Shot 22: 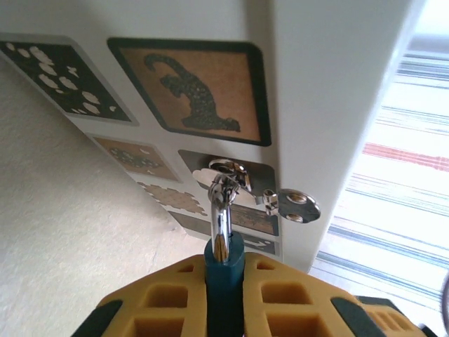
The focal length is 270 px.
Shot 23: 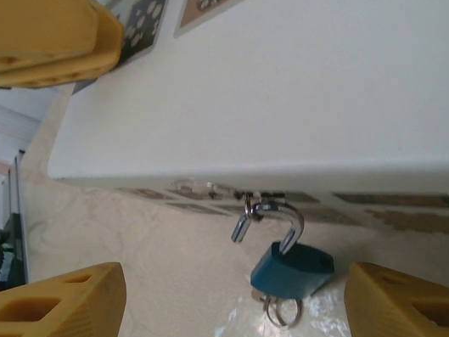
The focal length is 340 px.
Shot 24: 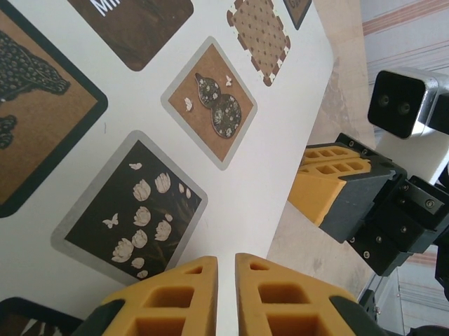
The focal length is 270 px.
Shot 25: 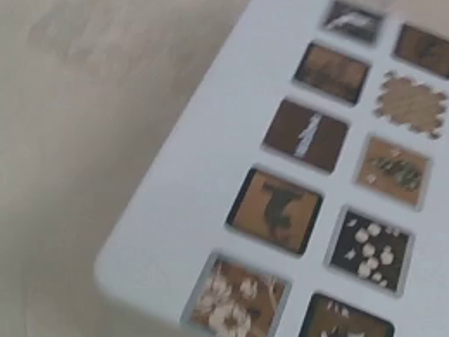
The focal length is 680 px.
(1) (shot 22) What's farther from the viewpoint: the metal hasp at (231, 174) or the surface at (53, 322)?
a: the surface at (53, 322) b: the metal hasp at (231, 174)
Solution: a
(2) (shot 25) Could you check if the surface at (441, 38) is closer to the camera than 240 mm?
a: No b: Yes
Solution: a
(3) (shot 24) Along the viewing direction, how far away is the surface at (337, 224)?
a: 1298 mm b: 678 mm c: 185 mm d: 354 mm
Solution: c
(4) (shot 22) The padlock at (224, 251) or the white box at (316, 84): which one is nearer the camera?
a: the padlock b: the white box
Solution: b
